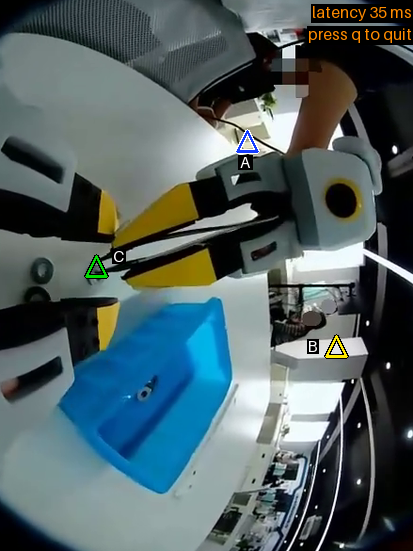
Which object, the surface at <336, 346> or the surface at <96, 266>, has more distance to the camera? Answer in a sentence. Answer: Depth comparison of the surface at <336, 346> and the surface at <96, 266>: the farther is the surface at <336, 346>.
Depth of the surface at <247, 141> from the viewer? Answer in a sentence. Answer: The distance between the lens and the surface at <247, 141> is 3.36 m.
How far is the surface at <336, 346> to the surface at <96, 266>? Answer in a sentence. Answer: Taking depth into account, the surface at <336, 346> and the surface at <96, 266> are 4.73 m apart.
